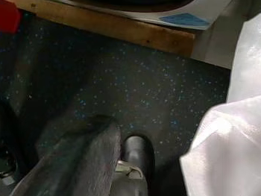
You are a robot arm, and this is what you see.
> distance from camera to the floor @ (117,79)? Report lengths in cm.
Approx. 64.2 cm.
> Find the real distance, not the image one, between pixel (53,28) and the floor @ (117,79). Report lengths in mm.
Approx. 165 mm.
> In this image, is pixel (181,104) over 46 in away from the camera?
Nope.
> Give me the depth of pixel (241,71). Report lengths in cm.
Approx. 28.7 cm.
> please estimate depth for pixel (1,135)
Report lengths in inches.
Approx. 25.0 in.
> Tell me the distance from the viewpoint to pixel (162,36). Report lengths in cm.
Approx. 69.6 cm.
